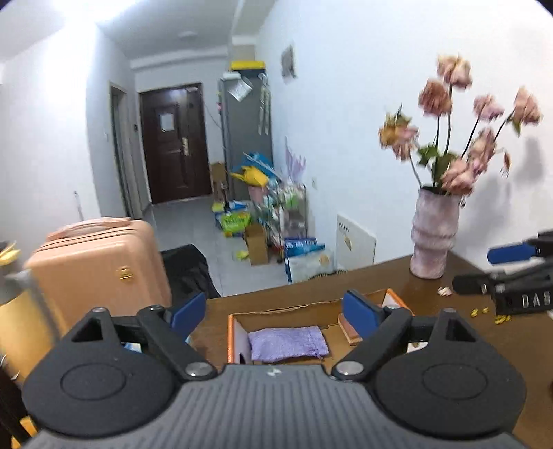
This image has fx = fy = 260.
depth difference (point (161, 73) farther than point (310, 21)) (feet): 7
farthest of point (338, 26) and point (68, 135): point (68, 135)
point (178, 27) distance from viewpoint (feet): 8
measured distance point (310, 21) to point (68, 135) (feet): 8
